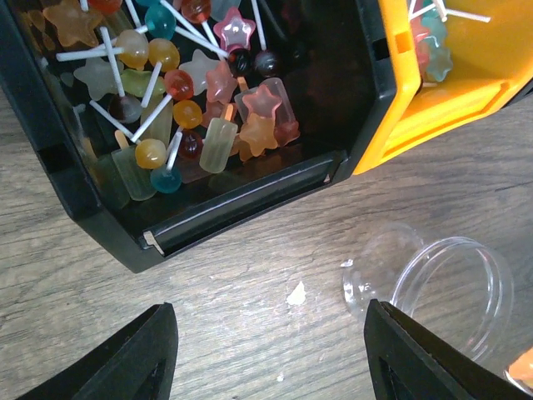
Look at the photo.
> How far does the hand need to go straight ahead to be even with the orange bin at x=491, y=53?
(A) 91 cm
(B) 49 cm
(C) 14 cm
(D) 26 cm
(C)
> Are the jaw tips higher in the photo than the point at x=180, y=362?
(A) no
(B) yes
(B)
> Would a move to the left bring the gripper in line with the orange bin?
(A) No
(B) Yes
(A)
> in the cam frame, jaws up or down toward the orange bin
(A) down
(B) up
(B)
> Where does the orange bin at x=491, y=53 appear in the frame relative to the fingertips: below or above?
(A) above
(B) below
(A)
